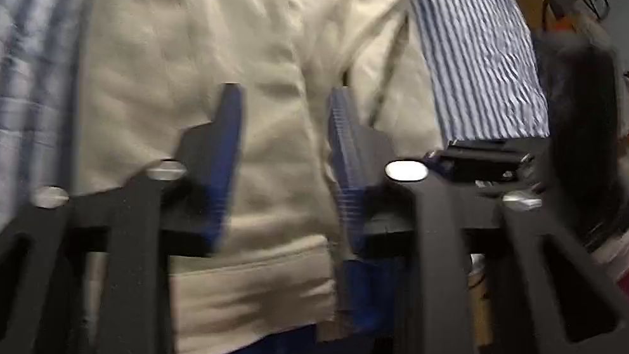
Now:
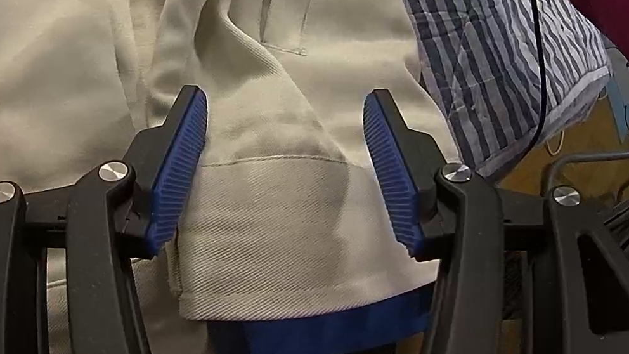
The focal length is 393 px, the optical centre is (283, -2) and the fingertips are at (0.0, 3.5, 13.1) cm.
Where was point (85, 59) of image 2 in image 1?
[294, 146]
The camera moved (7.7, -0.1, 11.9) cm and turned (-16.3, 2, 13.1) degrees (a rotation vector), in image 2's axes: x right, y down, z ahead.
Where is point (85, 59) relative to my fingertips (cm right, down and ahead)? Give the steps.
In image 1: (294, 146)
Lens distortion: too large to triangulate
Estimated depth ~ 11.9 cm
Right of the camera ~ -6.7 cm
Down from the camera ~ 2.1 cm
From the fingertips = (right, down, depth) - fingertips = (-6.7, 2.1, 11.9) - (0.0, 3.5, 13.1) = (-6.7, -1.4, -1.2) cm
Between the fingers? no
